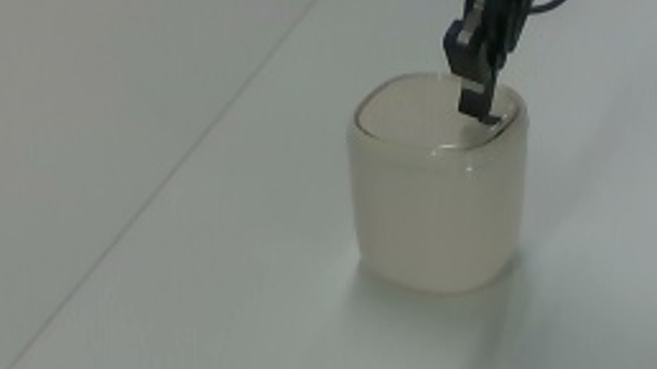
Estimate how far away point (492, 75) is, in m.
1.129
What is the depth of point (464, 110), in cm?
115.6
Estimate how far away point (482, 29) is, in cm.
109.1
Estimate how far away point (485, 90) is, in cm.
114.4
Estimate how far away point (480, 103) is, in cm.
114.9
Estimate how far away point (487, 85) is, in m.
1.140
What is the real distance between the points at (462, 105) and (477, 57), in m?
0.083
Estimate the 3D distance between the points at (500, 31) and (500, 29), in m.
0.002
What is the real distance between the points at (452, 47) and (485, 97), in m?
0.083
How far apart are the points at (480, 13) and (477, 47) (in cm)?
2.5
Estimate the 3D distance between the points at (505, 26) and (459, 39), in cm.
4.6
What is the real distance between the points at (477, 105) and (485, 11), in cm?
9.6
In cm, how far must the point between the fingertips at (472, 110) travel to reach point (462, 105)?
1.8
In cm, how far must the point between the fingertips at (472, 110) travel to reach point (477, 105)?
2.1
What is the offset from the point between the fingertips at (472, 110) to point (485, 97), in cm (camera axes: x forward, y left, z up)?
-2.0, -0.7, 0.7
